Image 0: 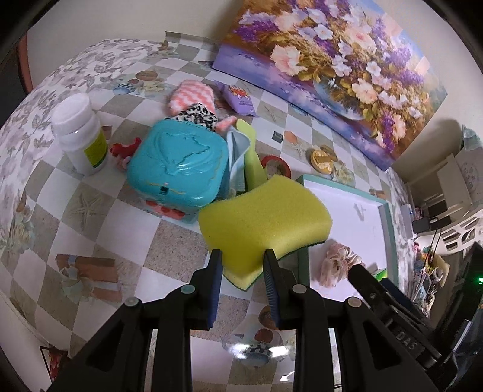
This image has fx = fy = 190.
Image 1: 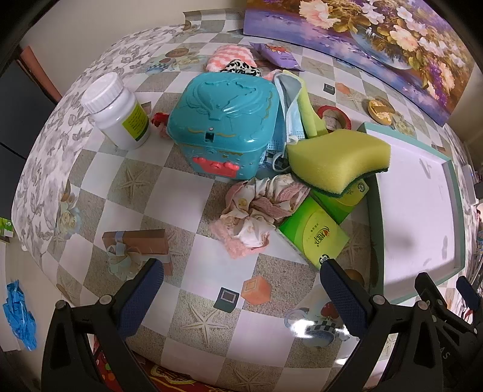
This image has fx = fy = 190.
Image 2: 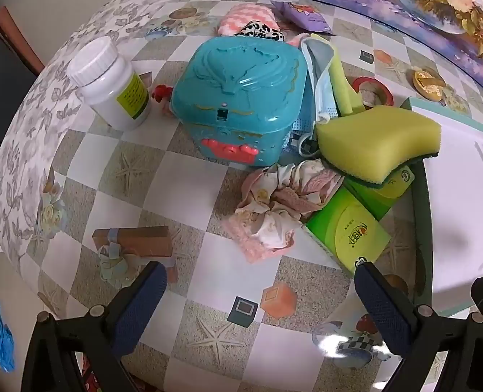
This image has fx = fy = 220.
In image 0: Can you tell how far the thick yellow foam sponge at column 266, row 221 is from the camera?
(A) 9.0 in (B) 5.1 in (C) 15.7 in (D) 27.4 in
(B)
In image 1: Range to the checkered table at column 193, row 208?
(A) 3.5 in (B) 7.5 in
(B)
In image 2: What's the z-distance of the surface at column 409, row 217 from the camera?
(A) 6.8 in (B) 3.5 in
(A)
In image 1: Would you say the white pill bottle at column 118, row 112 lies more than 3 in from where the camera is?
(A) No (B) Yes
(B)
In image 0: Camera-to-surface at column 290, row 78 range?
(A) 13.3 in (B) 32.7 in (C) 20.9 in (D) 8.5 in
(A)
